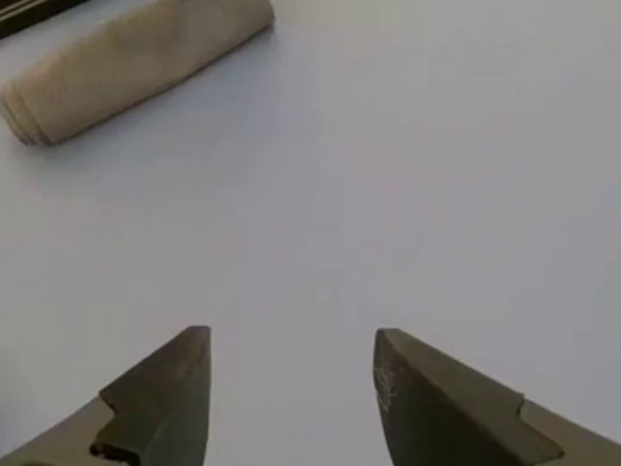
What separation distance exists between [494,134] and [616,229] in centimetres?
11.7

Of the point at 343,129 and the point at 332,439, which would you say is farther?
the point at 343,129

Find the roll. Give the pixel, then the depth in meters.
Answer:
(135, 50), 0.492 meters

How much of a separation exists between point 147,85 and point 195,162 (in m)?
0.09

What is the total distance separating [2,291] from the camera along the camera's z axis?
43.6 centimetres

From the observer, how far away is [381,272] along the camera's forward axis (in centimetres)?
40.9

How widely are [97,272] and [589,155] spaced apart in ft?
1.29

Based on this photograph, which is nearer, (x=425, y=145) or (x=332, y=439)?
(x=332, y=439)

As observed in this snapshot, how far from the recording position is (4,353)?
40.2 cm

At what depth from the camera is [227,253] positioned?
17.06 inches

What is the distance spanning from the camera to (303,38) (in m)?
0.58

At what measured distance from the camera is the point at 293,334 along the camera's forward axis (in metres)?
0.39

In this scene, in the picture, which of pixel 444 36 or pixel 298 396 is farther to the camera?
pixel 444 36

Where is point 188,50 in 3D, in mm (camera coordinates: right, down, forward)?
(-114, -168, 510)

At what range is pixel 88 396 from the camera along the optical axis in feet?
1.23

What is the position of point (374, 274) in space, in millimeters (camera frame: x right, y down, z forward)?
(44, 30, 408)

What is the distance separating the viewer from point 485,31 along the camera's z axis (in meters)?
0.55

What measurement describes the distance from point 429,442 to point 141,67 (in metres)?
0.48
